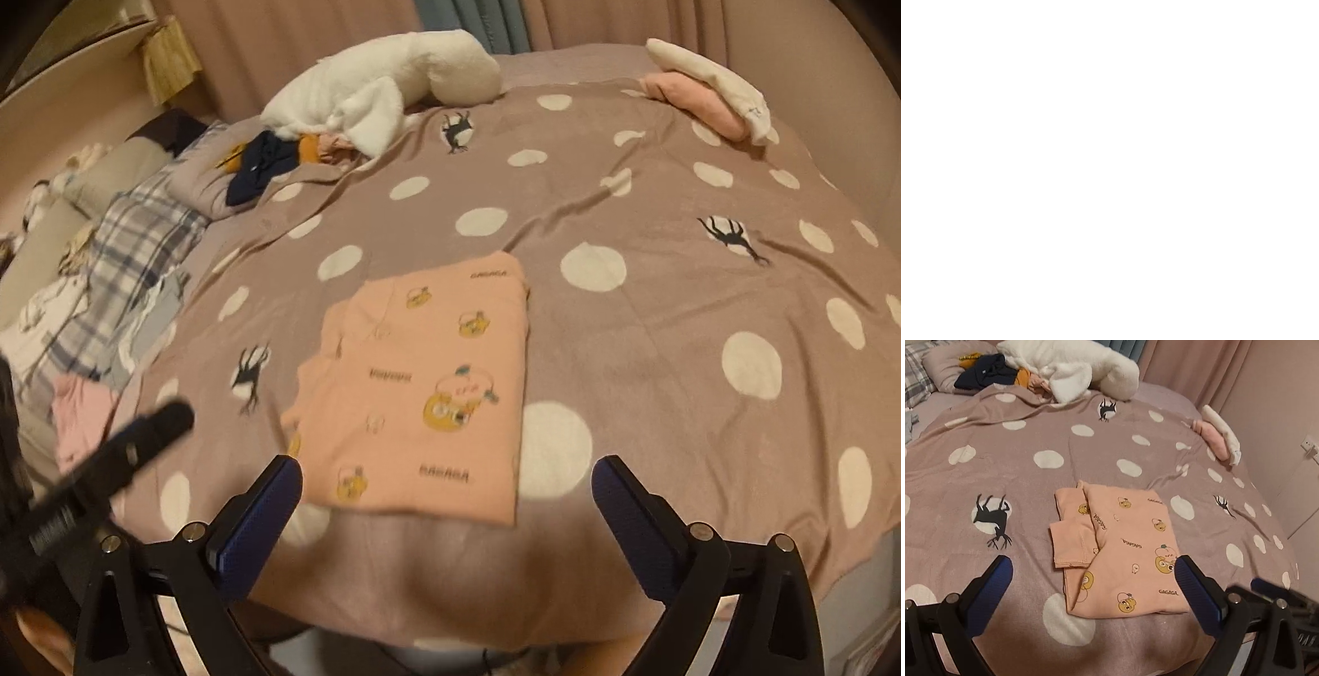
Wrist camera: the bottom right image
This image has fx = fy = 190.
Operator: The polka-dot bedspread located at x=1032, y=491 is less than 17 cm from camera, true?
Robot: no
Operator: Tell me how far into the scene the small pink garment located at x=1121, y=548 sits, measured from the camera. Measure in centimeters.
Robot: about 24.6 cm
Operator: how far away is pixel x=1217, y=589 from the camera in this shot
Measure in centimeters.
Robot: about 7.7 cm
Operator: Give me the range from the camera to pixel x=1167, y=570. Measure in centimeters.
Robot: about 25.5 cm
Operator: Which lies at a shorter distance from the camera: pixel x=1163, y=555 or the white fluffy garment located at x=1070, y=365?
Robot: pixel x=1163, y=555
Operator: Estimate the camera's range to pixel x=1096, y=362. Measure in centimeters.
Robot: about 52.6 cm
